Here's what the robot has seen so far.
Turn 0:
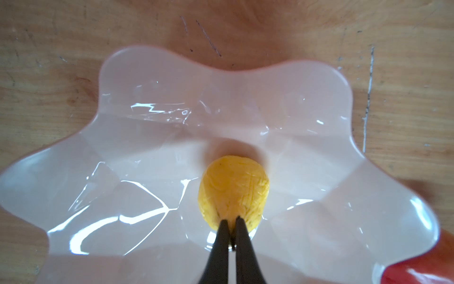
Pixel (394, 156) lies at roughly 5.8 inches from the camera.
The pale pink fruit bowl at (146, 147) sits 4.7 inches from the camera.
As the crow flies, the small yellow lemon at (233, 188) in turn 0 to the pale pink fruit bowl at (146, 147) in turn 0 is 2.8 inches.
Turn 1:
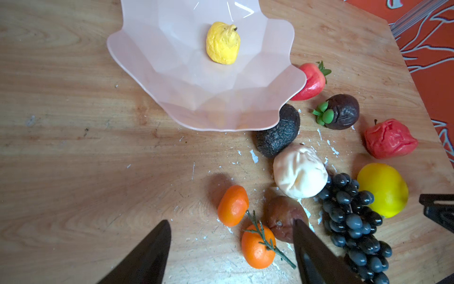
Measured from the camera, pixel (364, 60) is 17.6 inches away.
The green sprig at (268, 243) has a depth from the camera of 6.9 inches.
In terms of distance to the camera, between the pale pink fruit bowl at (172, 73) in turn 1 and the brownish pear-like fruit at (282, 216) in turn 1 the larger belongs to the pale pink fruit bowl.
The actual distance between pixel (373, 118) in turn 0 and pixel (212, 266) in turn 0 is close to 6.6 inches.
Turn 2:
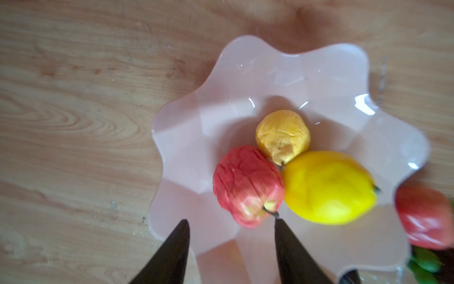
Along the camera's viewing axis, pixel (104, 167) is 8.8 inches out.
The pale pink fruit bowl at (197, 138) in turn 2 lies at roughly 7.1 inches from the camera.
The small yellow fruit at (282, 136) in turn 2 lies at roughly 6.1 inches from the camera.
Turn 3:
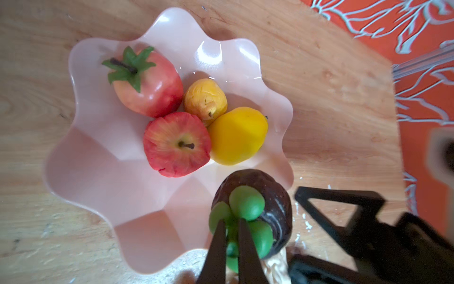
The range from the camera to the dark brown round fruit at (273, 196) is 4.2 inches.
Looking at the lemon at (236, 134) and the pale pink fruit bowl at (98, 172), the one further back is the lemon.
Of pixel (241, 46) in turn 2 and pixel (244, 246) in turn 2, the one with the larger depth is pixel (244, 246) in turn 2.
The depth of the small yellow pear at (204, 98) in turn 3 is 7.2 inches.
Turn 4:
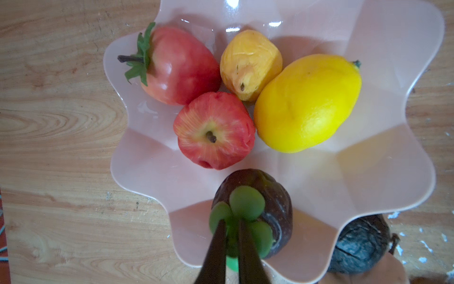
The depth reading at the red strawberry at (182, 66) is 4.8 inches.
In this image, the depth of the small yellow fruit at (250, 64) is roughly 5.0 inches.
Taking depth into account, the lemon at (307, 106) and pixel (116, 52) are 6.3 inches apart.
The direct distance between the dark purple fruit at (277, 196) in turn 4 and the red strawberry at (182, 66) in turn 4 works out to 4.4 inches.
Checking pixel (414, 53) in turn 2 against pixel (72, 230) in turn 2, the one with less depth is pixel (414, 53) in turn 2.
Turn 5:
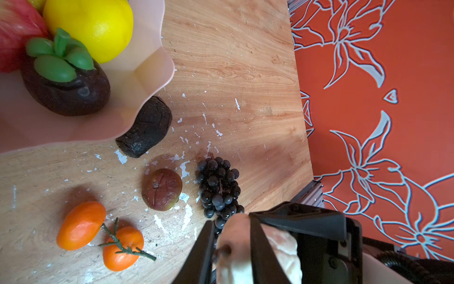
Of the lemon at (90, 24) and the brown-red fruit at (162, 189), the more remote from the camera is the brown-red fruit.
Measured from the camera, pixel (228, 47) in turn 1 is 9.2 inches away.
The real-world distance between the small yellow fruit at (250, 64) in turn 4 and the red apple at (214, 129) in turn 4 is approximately 2.3 inches.
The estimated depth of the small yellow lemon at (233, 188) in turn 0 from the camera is 4.0 inches.
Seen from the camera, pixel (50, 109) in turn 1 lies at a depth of 6.9 inches.
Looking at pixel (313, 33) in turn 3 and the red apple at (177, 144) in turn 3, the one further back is pixel (313, 33) in turn 3.
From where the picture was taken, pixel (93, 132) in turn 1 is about 7.2 inches away.
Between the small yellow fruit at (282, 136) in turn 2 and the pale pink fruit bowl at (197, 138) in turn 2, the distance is 3.6 inches.
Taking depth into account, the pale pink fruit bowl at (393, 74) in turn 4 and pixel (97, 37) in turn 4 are 12.9 inches apart.
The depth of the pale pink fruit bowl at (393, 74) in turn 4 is 4.6 inches.
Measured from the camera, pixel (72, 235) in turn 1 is 6.0 inches away.
